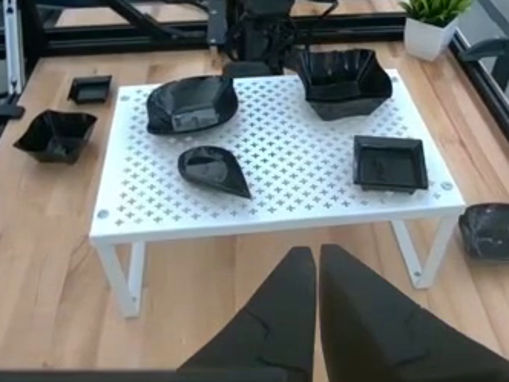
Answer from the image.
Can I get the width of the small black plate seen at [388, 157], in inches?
It measures about 2.4 inches.
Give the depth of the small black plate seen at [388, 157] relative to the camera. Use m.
Roughly 0.443 meters from the viewpoint.
